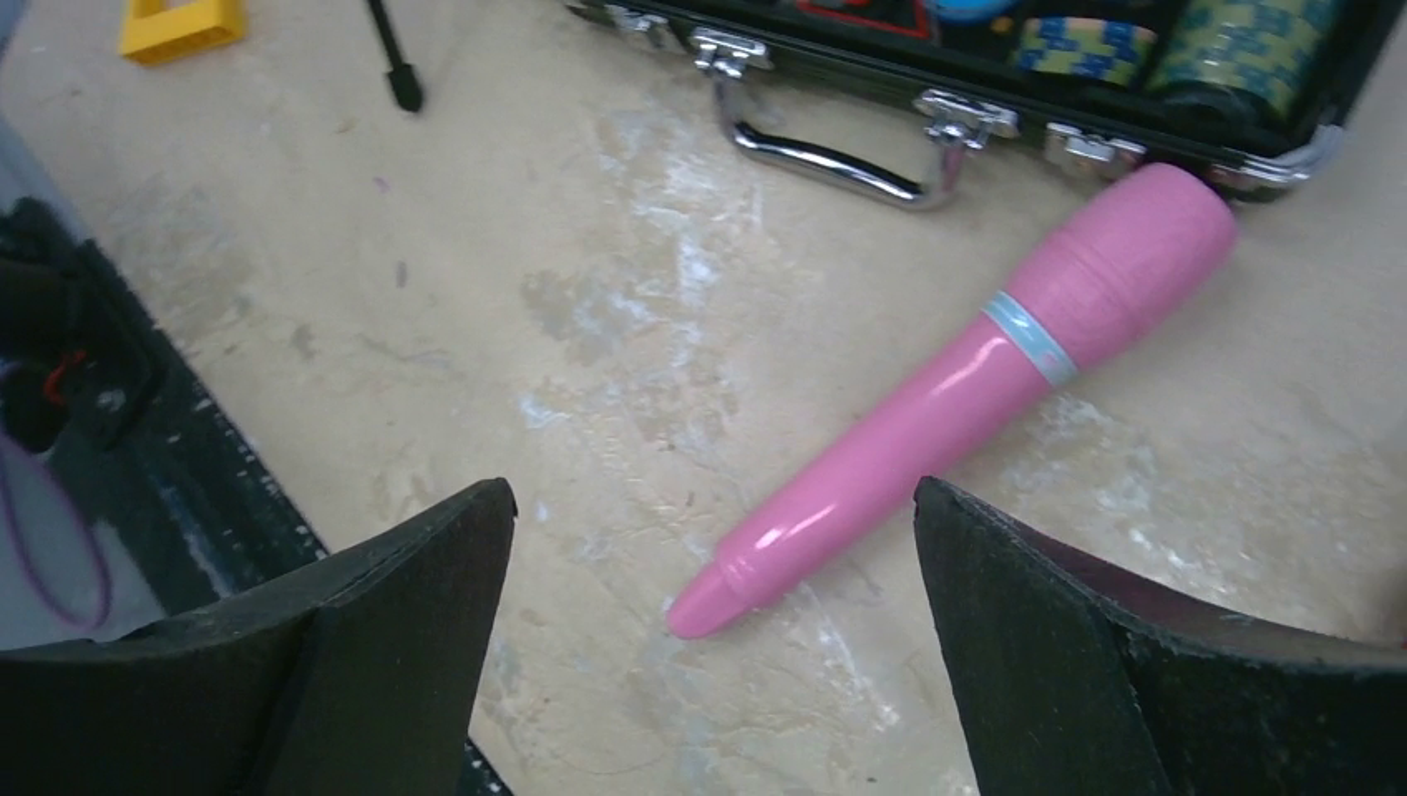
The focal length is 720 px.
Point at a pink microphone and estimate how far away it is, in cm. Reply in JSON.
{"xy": [1140, 247], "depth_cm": 21.2}
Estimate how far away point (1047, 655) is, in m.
0.090
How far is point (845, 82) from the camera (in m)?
0.270
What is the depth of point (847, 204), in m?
0.290
